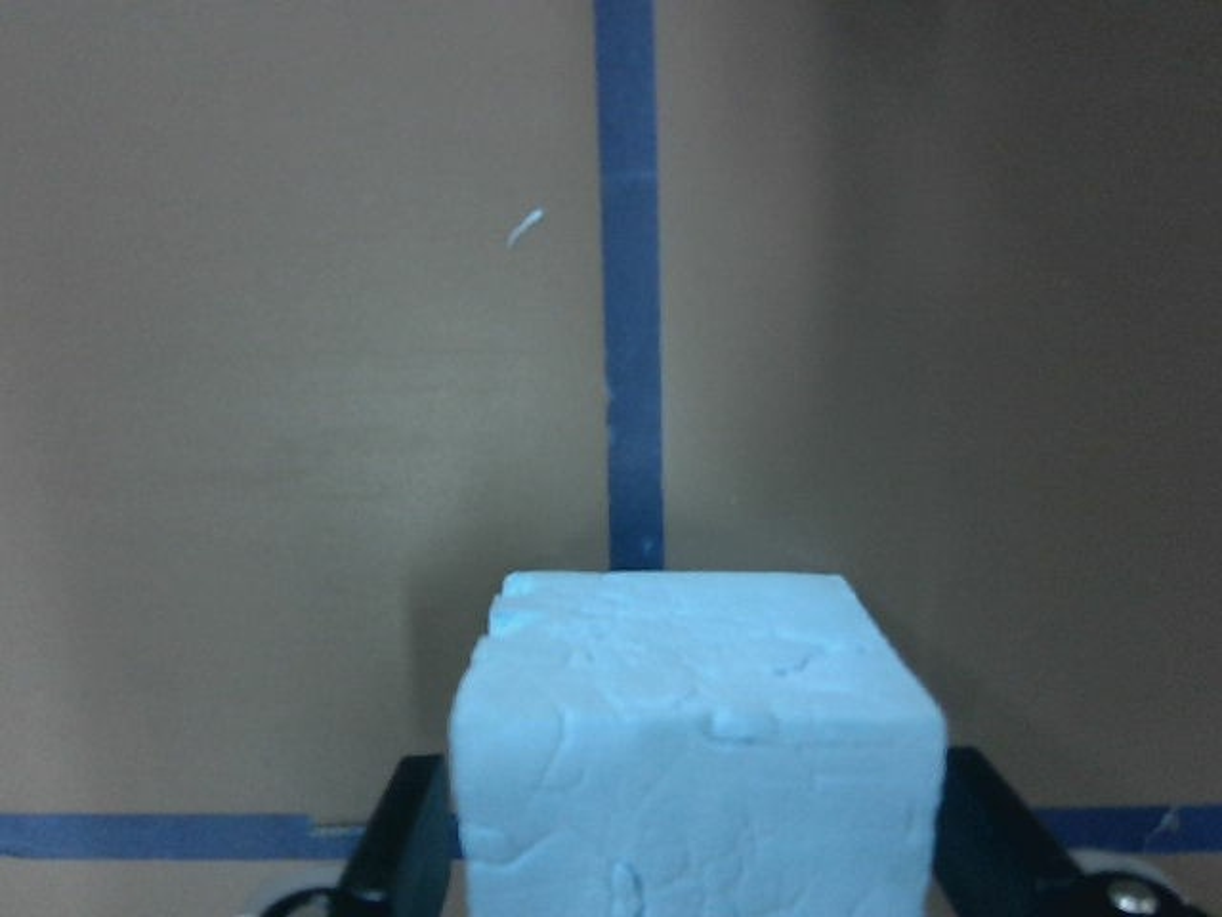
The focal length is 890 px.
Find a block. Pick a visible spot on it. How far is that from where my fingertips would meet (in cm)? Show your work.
Where the fingertips would meet: at (684, 779), depth ~ 16.0 cm
Block: at (680, 744), depth ~ 10.1 cm
Ahead = object depth - fingertip depth = 10.1 - 16.0 = -5.9 cm
Right of the fingertips ~ -0.5 cm
Down from the fingertips ~ -2.5 cm
Distance = sqrt(ahead**2 + right**2 + down**2) = sqrt((-5.9)**2 + (-0.5)**2 + (-2.5)**2) = 6.4 cm
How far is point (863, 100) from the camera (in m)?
0.15
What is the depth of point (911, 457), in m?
0.16
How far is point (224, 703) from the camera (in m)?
0.17
